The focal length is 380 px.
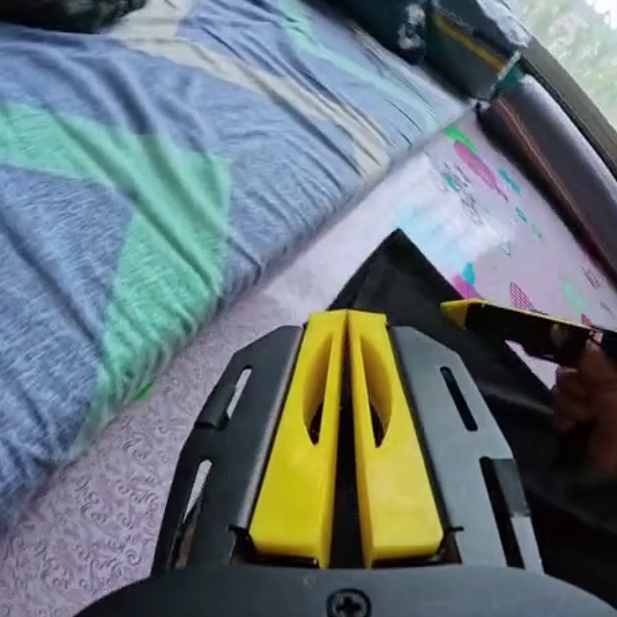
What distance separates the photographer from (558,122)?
0.971 metres

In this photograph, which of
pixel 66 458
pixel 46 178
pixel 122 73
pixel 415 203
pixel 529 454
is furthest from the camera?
pixel 415 203

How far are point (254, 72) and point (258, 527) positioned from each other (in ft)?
1.357

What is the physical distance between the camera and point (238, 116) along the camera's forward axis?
301 millimetres

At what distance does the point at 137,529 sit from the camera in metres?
0.171

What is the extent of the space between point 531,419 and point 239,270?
37.9 centimetres

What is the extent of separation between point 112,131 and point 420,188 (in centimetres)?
44.3

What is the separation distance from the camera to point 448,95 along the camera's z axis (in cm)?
81.0

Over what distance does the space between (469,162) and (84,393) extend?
33.30 inches

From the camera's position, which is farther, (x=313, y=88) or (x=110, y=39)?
(x=313, y=88)

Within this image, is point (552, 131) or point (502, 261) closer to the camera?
point (502, 261)

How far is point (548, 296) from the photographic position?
620mm

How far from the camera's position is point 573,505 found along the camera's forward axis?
1.157ft

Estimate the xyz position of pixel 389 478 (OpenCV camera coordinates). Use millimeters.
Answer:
(15, 34, 70)

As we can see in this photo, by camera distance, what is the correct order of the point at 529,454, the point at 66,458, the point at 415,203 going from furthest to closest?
1. the point at 415,203
2. the point at 529,454
3. the point at 66,458

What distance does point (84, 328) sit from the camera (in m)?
0.157

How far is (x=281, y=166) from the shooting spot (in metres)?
0.295

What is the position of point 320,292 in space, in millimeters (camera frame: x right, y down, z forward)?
(10, -14, 329)

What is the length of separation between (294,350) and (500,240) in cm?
62.6

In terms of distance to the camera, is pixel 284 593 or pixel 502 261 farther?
pixel 502 261

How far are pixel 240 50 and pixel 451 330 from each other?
393 millimetres

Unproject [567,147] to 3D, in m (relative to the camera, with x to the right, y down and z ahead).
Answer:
(0.820, -0.533, 0.983)

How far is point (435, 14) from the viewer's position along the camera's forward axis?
0.779 metres
